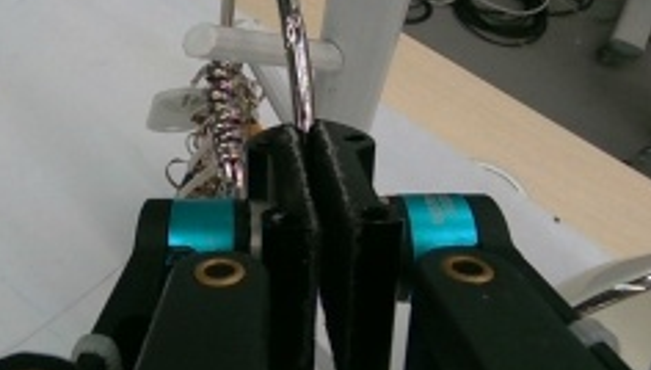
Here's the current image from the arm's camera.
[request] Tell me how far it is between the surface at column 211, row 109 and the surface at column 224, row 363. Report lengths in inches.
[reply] 5.0
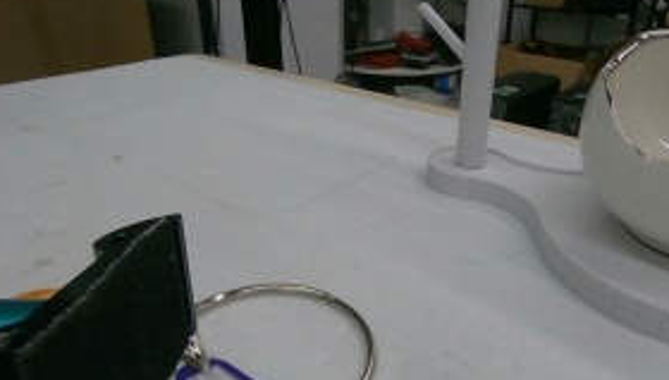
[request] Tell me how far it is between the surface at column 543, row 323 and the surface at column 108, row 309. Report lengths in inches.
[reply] 7.7
